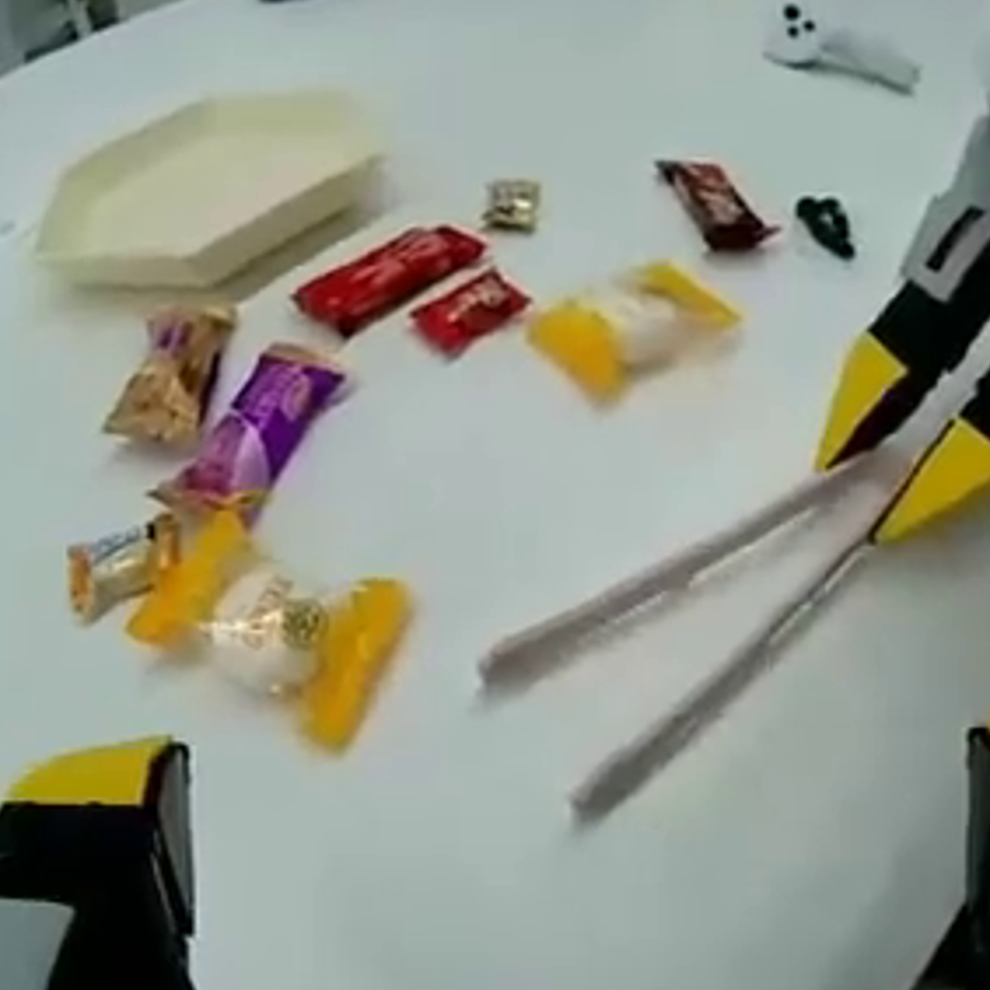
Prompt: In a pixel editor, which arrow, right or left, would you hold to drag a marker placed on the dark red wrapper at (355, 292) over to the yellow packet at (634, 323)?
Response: right

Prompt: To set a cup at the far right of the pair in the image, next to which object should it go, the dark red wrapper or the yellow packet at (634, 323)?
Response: the yellow packet

